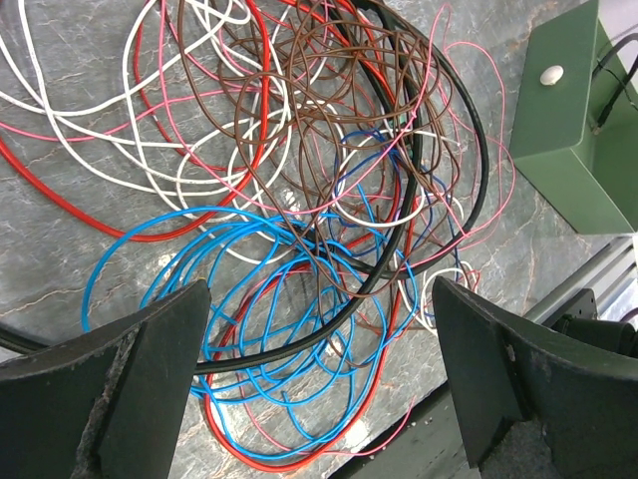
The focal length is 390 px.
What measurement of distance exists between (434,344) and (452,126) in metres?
0.189

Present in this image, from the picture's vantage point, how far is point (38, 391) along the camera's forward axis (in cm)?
6.2

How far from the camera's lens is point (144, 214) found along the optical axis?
187mm

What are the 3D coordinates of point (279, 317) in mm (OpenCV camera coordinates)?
(-26, 45, 227)

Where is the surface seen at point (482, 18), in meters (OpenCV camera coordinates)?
(0.158, -0.222, 0.386)

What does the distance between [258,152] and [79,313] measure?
0.364ft

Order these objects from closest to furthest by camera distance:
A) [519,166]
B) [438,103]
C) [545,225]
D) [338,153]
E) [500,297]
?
[338,153] → [438,103] → [500,297] → [519,166] → [545,225]

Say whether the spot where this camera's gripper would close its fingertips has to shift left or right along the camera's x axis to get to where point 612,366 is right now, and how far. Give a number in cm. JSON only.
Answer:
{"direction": "right", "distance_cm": 5.1}

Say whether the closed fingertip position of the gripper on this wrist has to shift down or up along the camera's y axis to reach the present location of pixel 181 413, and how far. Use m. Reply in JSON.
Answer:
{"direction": "down", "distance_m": 0.036}

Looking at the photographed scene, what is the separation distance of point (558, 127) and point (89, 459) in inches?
16.65

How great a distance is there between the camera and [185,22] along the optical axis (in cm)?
20.4

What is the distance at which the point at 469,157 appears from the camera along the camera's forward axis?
356mm

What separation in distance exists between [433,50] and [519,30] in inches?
7.20

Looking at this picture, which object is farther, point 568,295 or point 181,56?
point 568,295

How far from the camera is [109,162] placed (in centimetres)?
17.9

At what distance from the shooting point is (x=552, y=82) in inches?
15.33

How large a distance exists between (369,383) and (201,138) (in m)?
0.189

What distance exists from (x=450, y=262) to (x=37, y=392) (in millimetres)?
310

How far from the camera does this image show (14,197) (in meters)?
0.158

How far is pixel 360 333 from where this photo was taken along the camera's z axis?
264 millimetres

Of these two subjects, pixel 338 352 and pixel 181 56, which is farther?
pixel 338 352

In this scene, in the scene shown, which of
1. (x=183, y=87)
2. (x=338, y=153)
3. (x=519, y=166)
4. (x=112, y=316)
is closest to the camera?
(x=112, y=316)

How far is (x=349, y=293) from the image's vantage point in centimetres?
22.2

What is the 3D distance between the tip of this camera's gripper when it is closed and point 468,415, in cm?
6.5

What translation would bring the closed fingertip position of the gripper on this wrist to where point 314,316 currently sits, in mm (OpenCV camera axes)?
(-4, 27, 84)

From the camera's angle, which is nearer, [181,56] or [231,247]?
[181,56]

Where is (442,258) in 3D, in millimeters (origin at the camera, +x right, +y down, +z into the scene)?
(97, 15, 324)
